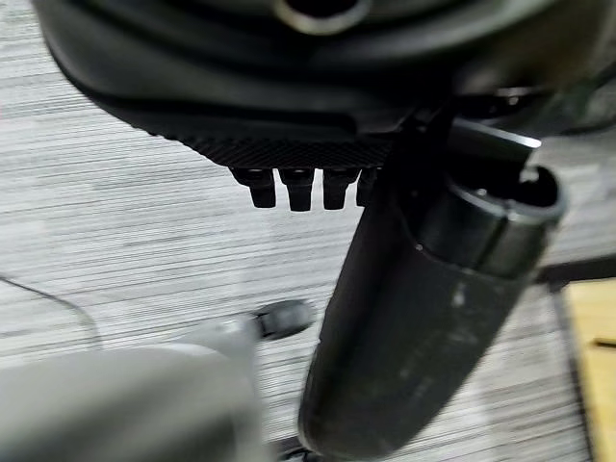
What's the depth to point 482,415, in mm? About 603 mm from the camera.
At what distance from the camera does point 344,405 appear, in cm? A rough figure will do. About 8 cm.
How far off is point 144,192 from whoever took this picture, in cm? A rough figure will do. About 60 cm.
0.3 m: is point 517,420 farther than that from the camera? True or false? True.
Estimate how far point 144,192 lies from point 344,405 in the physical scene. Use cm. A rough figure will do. Looks like 66 cm.
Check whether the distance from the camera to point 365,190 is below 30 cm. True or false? True.
